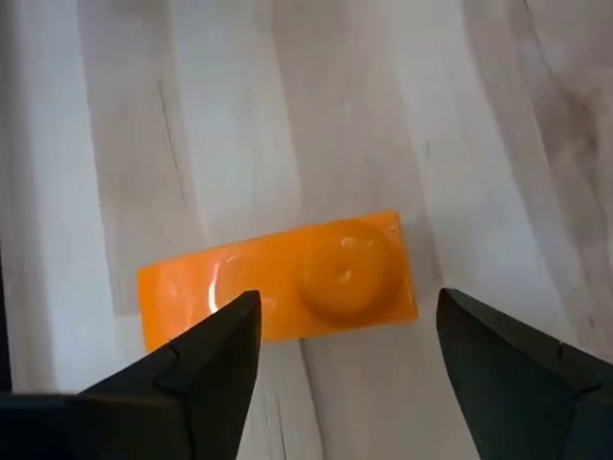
Out of the spot at column 413, row 215 and the spot at column 141, row 382, the one further from the camera is the spot at column 413, row 215.
Seen from the camera, of the spot at column 553, row 399 and the spot at column 293, row 441 the further one is the spot at column 293, row 441.
The camera sees the spot at column 7, row 110 at a depth of 170 mm.
